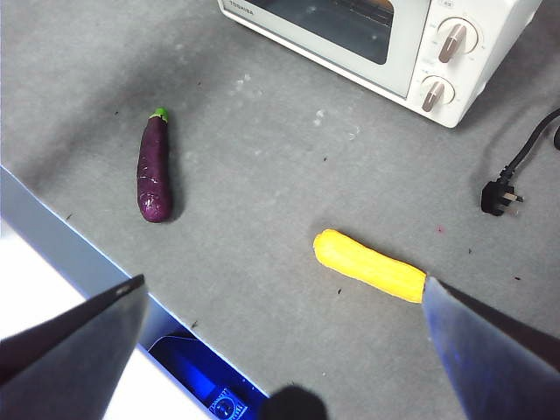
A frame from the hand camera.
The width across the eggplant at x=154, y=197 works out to 34 mm.
